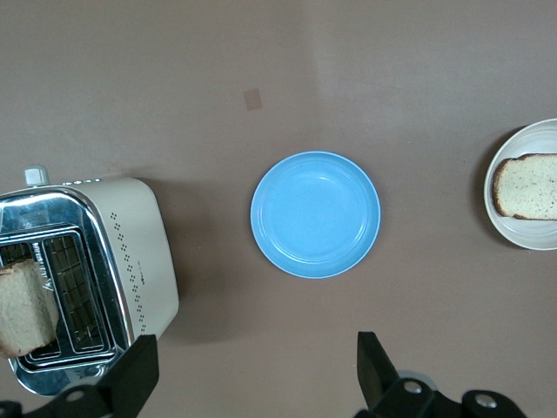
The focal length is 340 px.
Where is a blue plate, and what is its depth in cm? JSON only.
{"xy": [316, 211], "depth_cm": 53.2}
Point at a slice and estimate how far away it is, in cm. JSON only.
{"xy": [525, 180], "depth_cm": 50.7}
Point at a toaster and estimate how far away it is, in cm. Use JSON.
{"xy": [93, 232], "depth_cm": 36.7}
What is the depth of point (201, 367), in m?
0.591
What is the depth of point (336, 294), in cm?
56.2
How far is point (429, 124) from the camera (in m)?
0.514
